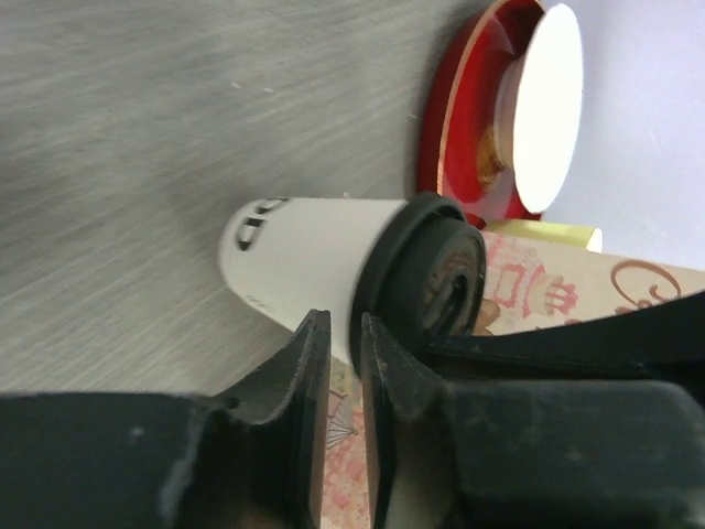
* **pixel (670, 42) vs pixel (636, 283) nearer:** pixel (636, 283)
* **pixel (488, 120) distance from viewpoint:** 441 millimetres
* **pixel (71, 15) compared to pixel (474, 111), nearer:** pixel (71, 15)
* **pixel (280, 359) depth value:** 99 millimetres
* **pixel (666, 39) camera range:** 467 millimetres
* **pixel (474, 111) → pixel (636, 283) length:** 263 millimetres
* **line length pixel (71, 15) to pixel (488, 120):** 375 millimetres
